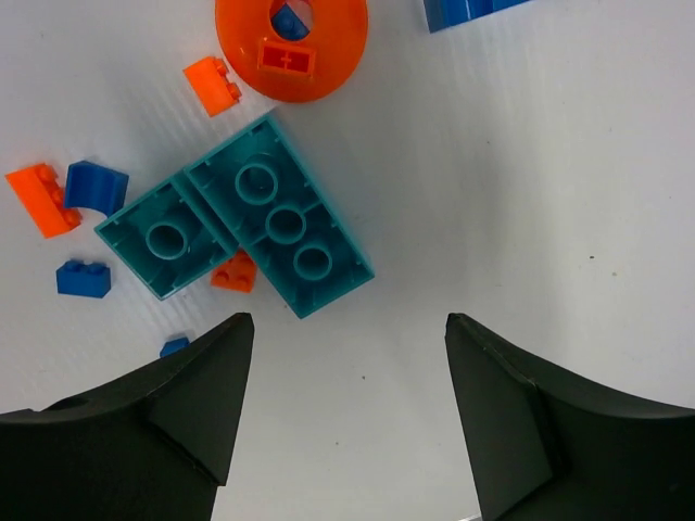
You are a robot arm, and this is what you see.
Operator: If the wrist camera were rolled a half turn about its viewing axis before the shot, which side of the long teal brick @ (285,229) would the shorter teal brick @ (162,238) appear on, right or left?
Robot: right
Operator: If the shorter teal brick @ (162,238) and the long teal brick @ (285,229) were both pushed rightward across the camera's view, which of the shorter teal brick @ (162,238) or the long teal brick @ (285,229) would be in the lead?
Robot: the long teal brick
